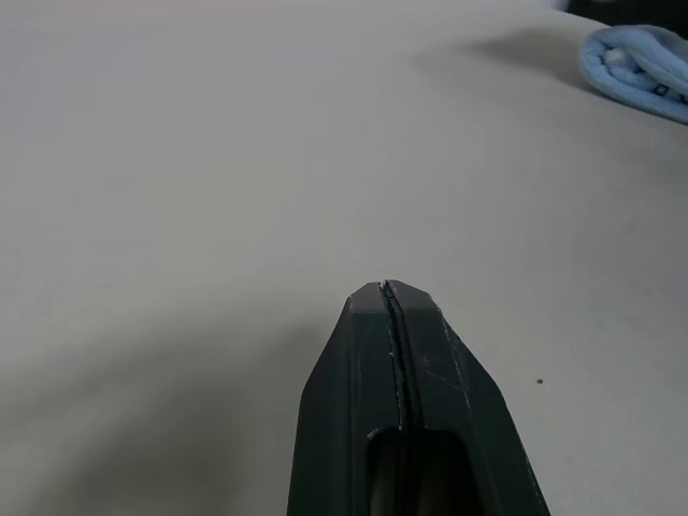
Question: Depth check: is the spot at pixel (114, 385) in front of the spot at pixel (634, 36) from the camera's point of view? Write 1 for yes and 0 for no.
Answer: 1

Question: Would the spot at pixel (124, 377) be more than 3 inches from the camera in this shot? Write 1 for yes and 0 for no.
Answer: 1

Question: please estimate depth for the spot at pixel (87, 412)
[inches]
Answer: Looks like 4.3 inches.

Question: Of the spot at pixel (42, 467) and the spot at pixel (645, 46), which sits deeper in the scene?
Answer: The spot at pixel (645, 46), it's more distant.

Question: What's the depth to the spot at pixel (8, 428) (inches)?
Answer: Around 4.2 inches.

